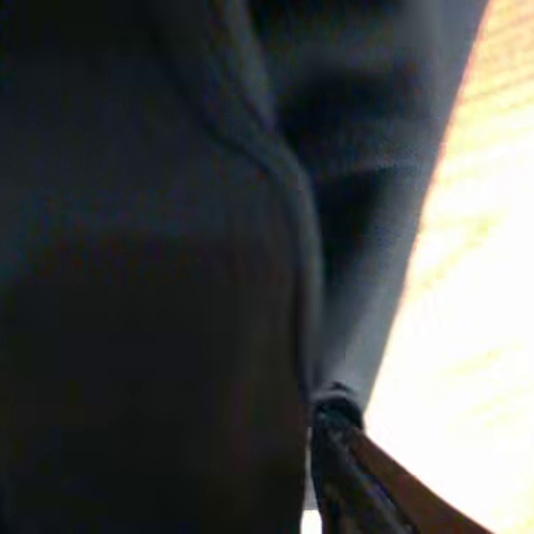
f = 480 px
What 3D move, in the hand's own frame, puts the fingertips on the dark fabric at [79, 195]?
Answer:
Left: 3.2cm, then up: 3.4cm, then forward: 4.9cm
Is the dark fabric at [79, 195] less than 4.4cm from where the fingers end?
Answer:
No
